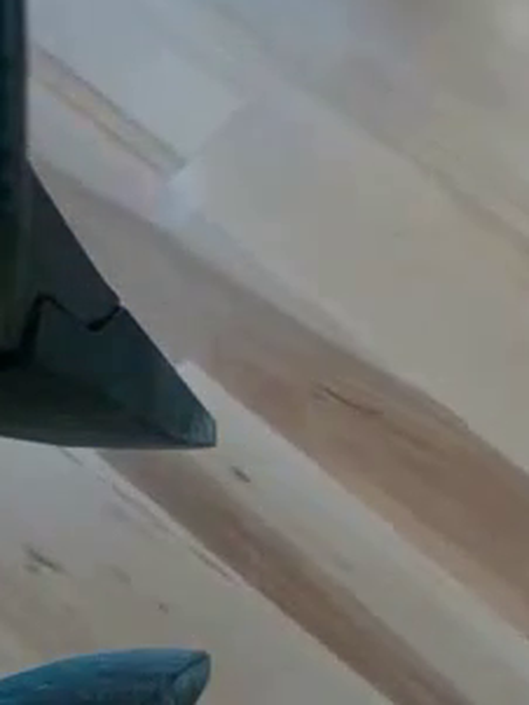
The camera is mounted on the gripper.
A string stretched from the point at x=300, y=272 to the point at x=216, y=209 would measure 4 cm.
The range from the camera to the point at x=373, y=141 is 29 cm.
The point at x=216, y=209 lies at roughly 28 cm from the camera.
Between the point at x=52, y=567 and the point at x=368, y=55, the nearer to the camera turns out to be the point at x=52, y=567.
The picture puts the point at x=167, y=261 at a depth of 27 cm.
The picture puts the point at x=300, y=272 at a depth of 27 cm.
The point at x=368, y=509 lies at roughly 24 cm from the camera.
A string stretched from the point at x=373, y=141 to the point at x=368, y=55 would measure 4 cm.
